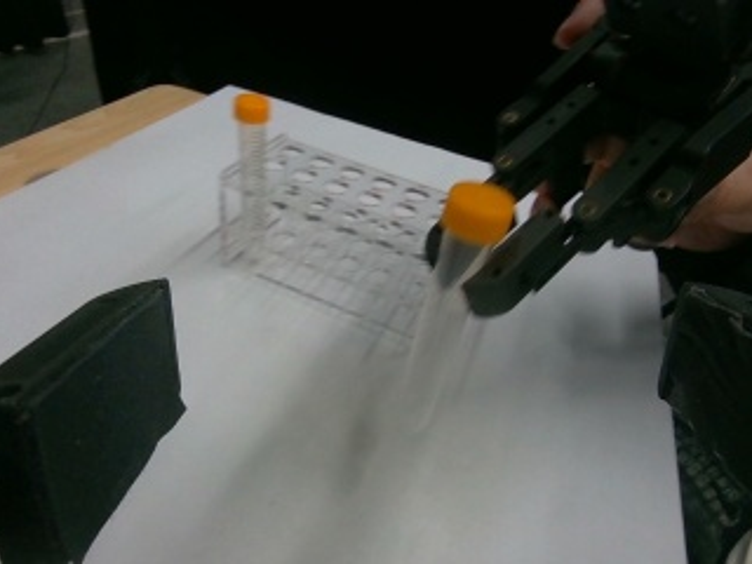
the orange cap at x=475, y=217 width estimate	2.1 centimetres.
